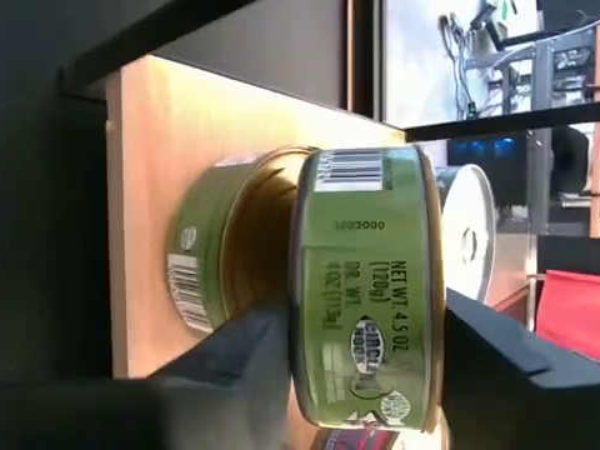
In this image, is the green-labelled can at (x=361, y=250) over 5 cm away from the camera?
Yes.
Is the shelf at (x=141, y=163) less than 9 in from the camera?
Yes.
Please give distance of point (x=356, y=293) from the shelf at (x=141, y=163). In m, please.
Roughly 0.091 m in a straight line.
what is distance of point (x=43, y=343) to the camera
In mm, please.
It's about 157 mm away.
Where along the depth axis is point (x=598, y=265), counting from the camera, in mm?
3496 mm.
